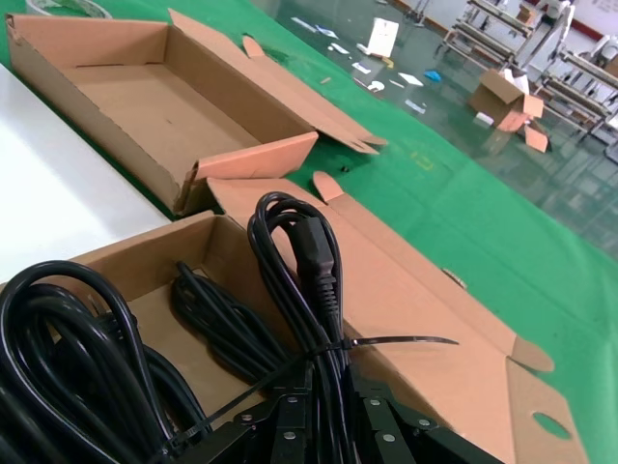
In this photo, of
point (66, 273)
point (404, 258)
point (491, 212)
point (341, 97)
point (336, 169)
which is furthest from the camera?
point (341, 97)

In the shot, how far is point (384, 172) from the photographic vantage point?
21.16 inches

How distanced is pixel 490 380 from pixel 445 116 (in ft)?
12.41

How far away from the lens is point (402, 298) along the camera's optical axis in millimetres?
330

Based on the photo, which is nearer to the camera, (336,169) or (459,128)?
(336,169)

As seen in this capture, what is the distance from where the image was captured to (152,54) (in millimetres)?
469

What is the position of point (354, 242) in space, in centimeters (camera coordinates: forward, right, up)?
(37.0, 4.3, -0.7)

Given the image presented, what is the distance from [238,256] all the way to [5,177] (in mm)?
182

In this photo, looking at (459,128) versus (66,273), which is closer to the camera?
(66,273)

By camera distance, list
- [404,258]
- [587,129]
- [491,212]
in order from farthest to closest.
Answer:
[587,129] > [491,212] > [404,258]

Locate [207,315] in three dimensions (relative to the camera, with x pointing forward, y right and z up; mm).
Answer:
(235, -65, -50)

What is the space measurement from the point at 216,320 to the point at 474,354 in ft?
0.71

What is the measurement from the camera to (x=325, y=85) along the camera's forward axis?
2.243 ft

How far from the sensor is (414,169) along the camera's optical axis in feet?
1.92

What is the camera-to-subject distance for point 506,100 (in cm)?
383.1

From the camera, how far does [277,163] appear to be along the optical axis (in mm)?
382

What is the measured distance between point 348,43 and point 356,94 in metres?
3.73

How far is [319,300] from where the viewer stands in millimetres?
165

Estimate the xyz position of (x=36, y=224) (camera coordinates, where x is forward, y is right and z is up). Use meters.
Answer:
(0.254, -0.186, 0.007)

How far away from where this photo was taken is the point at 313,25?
3.94m

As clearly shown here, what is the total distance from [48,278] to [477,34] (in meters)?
7.19

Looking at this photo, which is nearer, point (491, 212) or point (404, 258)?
point (404, 258)

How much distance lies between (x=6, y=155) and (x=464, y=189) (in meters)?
0.58
